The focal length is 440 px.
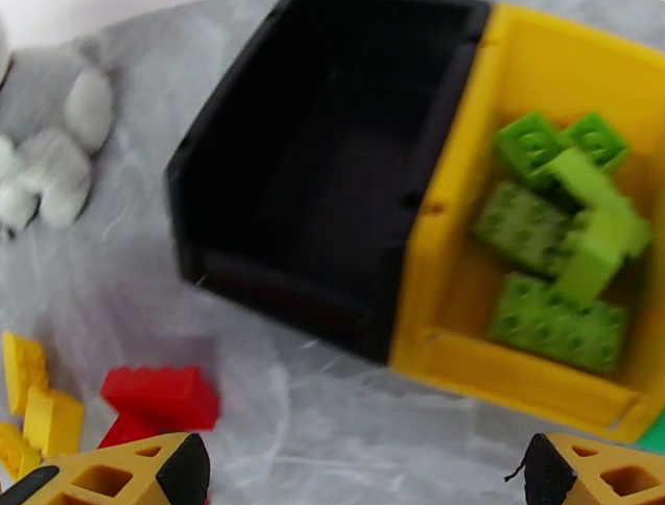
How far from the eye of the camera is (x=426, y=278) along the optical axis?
6.06 inches

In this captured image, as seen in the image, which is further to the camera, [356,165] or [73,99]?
[73,99]

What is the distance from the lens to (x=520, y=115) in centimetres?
22.7

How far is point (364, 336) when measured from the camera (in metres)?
0.182

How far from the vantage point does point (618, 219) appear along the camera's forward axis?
16.3cm

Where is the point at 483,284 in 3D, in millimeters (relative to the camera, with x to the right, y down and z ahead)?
(75, 16, 212)

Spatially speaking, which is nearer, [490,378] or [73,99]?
[490,378]

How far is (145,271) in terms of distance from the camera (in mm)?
274

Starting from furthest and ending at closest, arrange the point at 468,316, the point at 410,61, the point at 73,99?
the point at 73,99
the point at 410,61
the point at 468,316

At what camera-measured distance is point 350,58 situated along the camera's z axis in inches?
10.41

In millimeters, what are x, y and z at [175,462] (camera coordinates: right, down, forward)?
(-33, 43, 78)

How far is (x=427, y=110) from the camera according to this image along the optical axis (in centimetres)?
25.7

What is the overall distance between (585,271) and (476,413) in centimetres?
8.6

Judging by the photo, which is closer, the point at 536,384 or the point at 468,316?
the point at 536,384

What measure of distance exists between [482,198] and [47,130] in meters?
0.305

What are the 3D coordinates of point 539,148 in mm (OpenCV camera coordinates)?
(108, -54, 209)

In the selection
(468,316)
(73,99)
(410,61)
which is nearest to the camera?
(468,316)

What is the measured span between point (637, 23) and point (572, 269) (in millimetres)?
250

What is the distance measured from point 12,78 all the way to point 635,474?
38.5cm

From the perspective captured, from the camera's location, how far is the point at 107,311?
0.891ft

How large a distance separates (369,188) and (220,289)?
100mm

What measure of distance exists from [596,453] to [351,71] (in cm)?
26.4

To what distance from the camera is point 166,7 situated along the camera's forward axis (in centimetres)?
39.1
